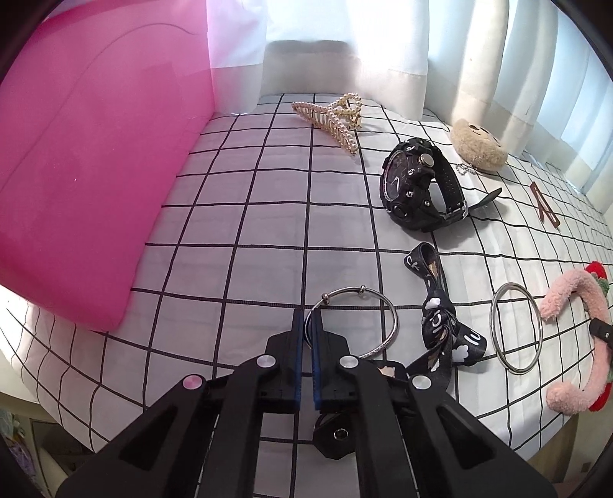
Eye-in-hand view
**Estimate the camera's range to the black watch @ (418, 188). Measure in cm.**
about 12.8 cm

**If you stretched a string from the white checked sheet @ (268, 238) straight to the black watch @ (418, 188), how long would it be, in cm?**
about 10.1 cm

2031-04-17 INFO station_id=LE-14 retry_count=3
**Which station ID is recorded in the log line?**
The station ID recorded is LE-14.

**Depth to the white checked sheet @ (268, 238), please. Measure in cm.**
about 15.5 cm

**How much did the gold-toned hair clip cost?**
The photo can't tell us what the hair clip cost.

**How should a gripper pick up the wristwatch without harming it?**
Grip it gently by the strap and avoid pressing on the face.

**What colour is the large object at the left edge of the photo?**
Bright pink.

